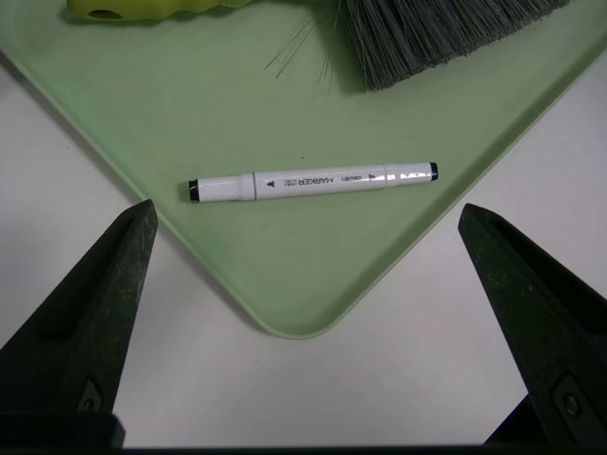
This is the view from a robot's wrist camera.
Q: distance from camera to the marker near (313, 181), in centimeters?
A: Roughly 23.7 centimeters.
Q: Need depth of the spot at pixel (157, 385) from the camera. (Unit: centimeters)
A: I'd estimate 23.4 centimeters.
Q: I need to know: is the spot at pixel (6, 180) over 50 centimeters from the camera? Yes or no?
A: no
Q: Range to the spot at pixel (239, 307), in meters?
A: The spot at pixel (239, 307) sits about 0.246 meters away.
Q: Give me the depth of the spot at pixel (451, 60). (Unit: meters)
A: Approximately 0.277 meters.
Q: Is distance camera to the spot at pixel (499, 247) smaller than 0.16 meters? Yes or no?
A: yes
